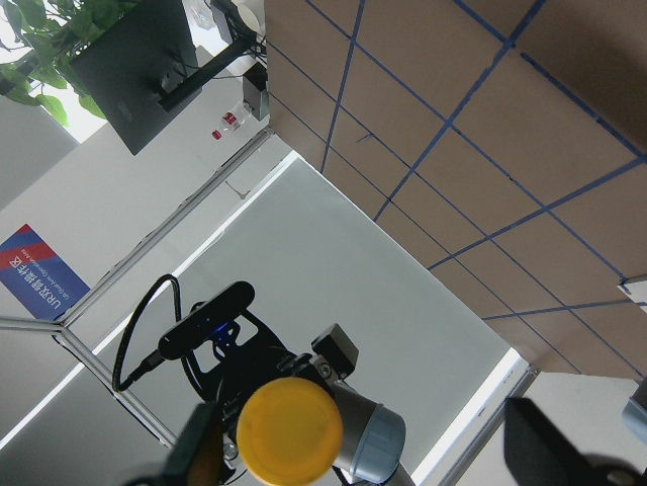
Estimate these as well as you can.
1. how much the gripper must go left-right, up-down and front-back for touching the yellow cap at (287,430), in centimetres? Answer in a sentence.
Seen from the gripper's frame, the fingertips reach the yellow cap at (287,430) by moving 2.8 cm left, 2.1 cm down and 3.0 cm forward.
